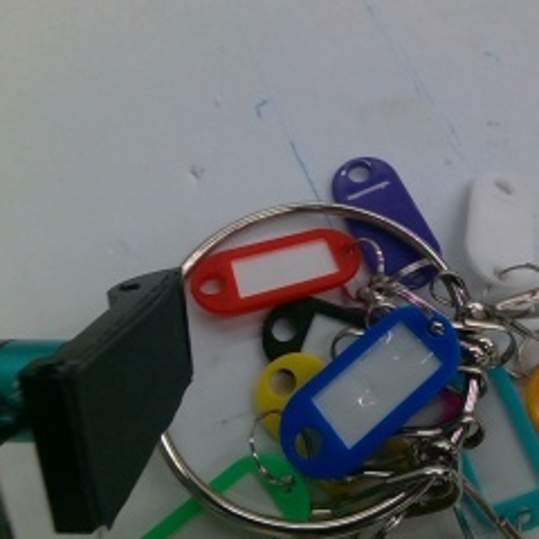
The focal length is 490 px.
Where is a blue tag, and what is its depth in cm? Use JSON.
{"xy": [358, 400], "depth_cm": 11.1}
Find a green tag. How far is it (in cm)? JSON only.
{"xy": [293, 499], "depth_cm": 10.6}
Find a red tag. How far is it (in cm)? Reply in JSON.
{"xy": [266, 275], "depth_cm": 13.7}
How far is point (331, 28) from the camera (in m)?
0.188
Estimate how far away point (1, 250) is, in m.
0.136
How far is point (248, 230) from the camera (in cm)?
14.7
